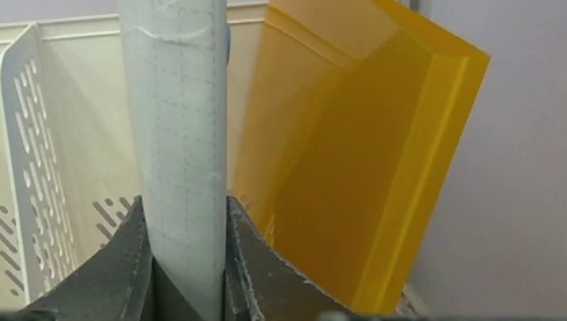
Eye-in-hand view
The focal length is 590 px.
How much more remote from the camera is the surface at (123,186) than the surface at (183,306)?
around 0.316 m
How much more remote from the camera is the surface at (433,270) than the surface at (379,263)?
around 0.388 m
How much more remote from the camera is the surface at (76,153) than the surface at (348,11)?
around 0.188 m
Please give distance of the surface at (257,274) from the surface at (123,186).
around 0.342 m
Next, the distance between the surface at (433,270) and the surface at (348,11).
around 0.396 m
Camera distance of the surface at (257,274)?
around 0.093 m
